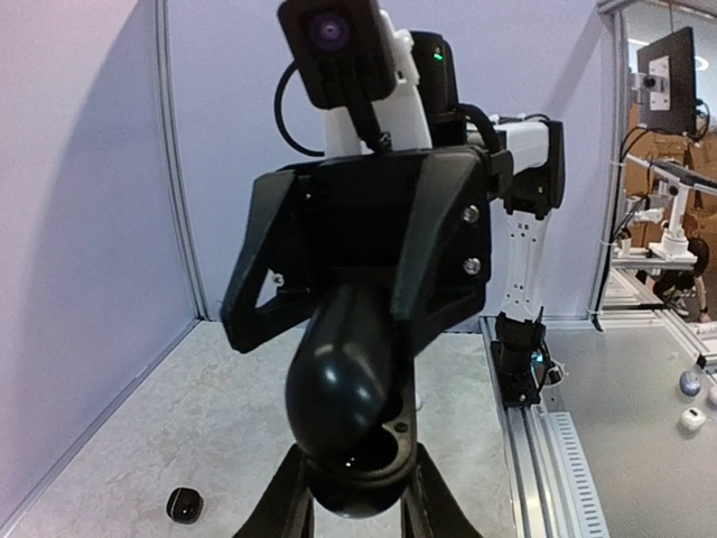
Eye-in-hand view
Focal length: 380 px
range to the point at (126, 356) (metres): 0.706
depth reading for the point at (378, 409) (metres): 0.081
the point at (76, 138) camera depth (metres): 0.553
